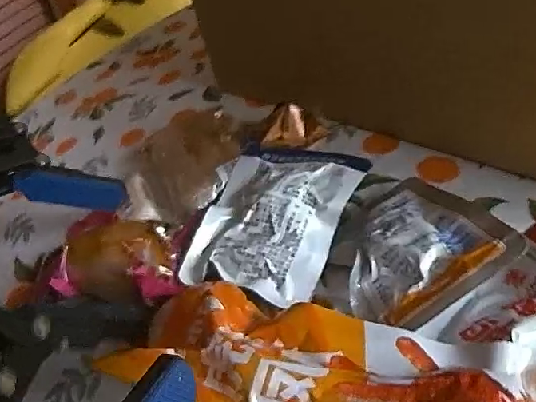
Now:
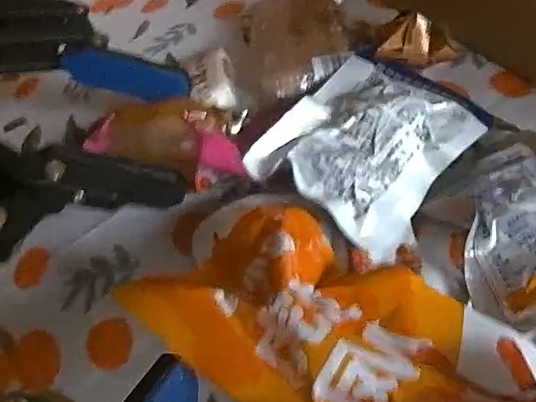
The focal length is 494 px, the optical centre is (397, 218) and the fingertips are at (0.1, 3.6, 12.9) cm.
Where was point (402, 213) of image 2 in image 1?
[314, 270]
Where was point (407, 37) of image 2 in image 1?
[285, 125]
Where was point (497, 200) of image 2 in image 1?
[374, 239]
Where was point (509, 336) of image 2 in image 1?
[405, 336]
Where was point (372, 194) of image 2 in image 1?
[284, 265]
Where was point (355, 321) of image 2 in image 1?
[276, 347]
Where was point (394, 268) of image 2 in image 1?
[302, 304]
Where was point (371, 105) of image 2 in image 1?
[261, 194]
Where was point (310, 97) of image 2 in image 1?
[216, 204]
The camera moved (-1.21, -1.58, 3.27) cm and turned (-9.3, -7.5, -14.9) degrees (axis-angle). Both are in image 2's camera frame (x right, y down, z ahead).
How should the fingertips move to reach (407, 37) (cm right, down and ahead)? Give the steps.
Same point in image 1: (285, 125)
Lens distortion: too large to triangulate
Depth ≈ 20.7 cm
Right of the camera ≈ 0.4 cm
Down from the camera ≈ -8.0 cm
Offset = (right, down, depth) − fingertips = (0.4, -8.0, 20.7) − (0.1, 3.6, 12.9) = (0.3, -11.6, 7.8) cm
Between the fingers? no
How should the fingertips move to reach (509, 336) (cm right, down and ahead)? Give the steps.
Same point in image 1: (405, 336)
Lens distortion: small
Corrected for the turn = (405, 336) rotated by (9.3, 7.5, 14.9) degrees = (449, 261)
Parallax in y = 261 − 336 = -75 px
Pixels from centre = 261 − 218 = 43 px
Depth = (focal length × move down − pixels from centre × move ahead) ÷ parallax = (494 × (-1.58) − 43 × 3.27) ÷ (-75) = (-780.52 − 140.61) ÷ (-75) = -921.13 ÷ (-75) = 12.3 cm
Right of the camera ≈ 2.9 cm
Down from the camera ≈ 3.1 cm
Offset = (right, down, depth) − fingertips = (2.9, 3.1, 12.3) − (0.1, 3.6, 12.9) = (2.8, -0.5, -0.6) cm
Between the fingers? maybe
